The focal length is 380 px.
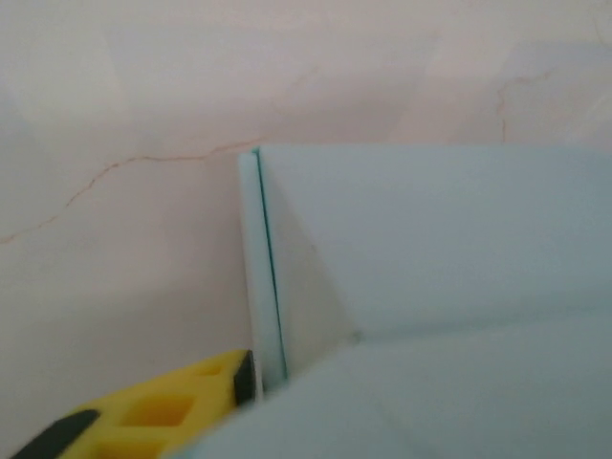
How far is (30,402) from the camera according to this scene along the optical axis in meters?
0.116

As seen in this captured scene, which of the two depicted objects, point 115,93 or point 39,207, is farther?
point 115,93

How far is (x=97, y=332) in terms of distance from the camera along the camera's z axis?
13.0cm

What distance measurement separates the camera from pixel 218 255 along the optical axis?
152 millimetres

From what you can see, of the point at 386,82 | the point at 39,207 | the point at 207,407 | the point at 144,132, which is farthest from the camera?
the point at 386,82

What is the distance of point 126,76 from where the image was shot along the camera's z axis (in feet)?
0.633

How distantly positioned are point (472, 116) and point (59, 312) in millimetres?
230

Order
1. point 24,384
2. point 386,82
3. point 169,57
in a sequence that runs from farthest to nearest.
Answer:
point 386,82, point 169,57, point 24,384

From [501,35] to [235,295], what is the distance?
0.910 feet

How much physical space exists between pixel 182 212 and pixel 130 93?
3.03 inches

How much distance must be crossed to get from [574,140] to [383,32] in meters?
0.139

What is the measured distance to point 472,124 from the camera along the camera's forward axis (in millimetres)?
221

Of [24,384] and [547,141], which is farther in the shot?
[547,141]

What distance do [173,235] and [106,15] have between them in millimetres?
153

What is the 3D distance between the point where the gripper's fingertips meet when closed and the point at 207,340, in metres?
0.055

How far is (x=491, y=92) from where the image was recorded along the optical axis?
0.240 m

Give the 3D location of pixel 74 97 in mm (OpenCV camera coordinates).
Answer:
(-113, -64, 181)

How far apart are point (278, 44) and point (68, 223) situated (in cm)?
15.6

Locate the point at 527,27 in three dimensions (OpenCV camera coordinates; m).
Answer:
(0.173, -0.158, 0.292)

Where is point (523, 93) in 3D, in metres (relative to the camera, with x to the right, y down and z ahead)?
(0.144, -0.090, 0.247)

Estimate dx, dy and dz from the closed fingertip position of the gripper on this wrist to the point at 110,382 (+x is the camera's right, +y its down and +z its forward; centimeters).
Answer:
(-6.6, 1.6, 2.9)

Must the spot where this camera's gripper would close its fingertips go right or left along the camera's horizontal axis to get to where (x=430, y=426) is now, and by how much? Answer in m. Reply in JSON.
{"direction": "right", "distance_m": 0.018}

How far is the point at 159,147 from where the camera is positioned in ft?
0.570

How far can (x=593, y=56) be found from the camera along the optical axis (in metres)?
0.286

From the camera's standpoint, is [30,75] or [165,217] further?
[30,75]

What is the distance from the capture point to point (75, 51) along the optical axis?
0.196m

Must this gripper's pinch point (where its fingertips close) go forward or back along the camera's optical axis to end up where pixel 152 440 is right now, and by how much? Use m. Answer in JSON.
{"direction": "back", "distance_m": 0.034}
